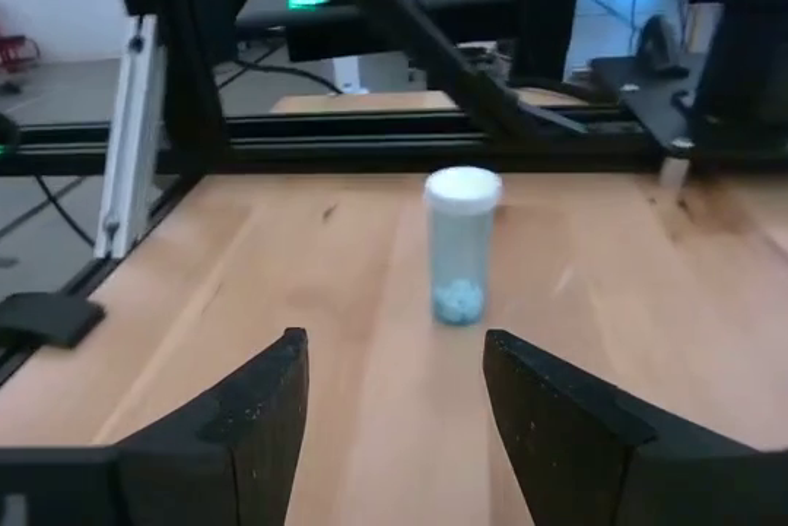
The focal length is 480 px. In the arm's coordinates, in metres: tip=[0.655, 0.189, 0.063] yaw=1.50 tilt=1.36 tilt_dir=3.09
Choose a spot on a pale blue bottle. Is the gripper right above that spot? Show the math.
Pale blue bottle: at (464, 187)
Spot straight below the gripper: (414, 493)
Error right in the image: about 0.027 m
Error up in the image: about 0.074 m
Image right, in the arm's axes = (cos(yaw), sin(yaw)) = (cos(1.50), sin(1.50)) = (0.071, 0.997)
Image up, in the arm's axes = (-sin(yaw), cos(yaw)) = (-0.997, 0.071)
Move = error right * image right + error up * image up = 0.027 * (0.071, 0.997) + 0.074 * (-0.997, 0.071) = (-0.072, 0.032) m
Target = tip + move = (0.655, 0.189) + (-0.072, 0.032) = (0.583, 0.221) m
Length of the move = sqrt((-0.072)^2 + 0.032^2) = 0.079 m
Lined up (within 0.02 m)? 0.079 >= 0.02, so no
